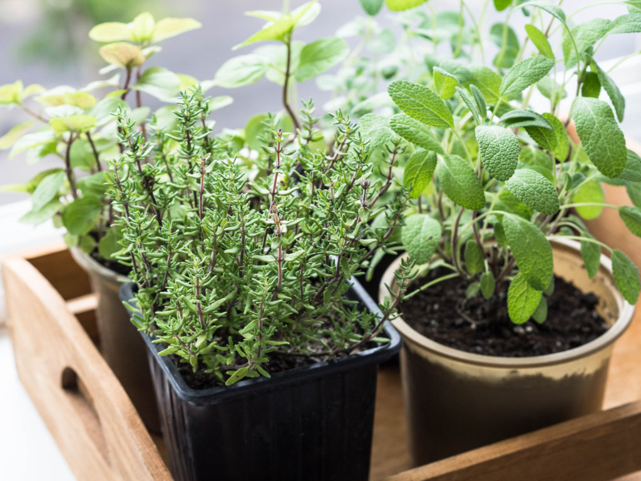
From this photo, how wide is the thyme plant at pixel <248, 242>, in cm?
14.6 cm or so.

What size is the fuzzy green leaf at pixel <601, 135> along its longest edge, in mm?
42 mm.

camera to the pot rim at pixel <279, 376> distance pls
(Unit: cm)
That's 51.4 cm.

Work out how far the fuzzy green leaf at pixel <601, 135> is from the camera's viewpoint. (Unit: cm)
The depth is 51.4 cm.

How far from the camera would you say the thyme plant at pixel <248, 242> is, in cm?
About 49.8 cm from the camera.

